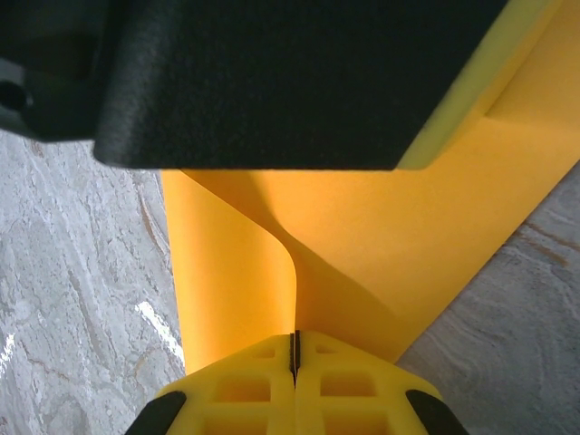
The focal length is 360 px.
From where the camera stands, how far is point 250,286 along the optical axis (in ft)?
0.331

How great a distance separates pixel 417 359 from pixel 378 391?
0.023 metres

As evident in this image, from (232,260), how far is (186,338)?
0.032m

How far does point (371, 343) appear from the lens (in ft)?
0.282

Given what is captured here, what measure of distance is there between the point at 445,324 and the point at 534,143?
42 mm

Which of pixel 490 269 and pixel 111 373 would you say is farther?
pixel 111 373

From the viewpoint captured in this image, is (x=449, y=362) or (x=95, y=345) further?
(x=95, y=345)

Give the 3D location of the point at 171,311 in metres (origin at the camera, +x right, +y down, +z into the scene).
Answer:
(-0.042, 0.033, 0.125)

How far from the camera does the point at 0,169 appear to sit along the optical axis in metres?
0.193

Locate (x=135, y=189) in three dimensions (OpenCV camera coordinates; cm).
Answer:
(-5.9, -1.1, 13.4)

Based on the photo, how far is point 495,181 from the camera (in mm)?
71

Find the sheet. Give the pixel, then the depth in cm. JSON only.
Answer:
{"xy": [236, 290], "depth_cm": 10.2}

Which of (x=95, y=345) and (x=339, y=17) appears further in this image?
(x=95, y=345)

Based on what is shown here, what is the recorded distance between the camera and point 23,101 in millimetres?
37

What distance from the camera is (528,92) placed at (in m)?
0.068

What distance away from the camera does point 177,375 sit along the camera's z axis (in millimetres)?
124

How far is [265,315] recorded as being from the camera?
0.327ft

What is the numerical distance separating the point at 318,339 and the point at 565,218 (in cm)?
5.8
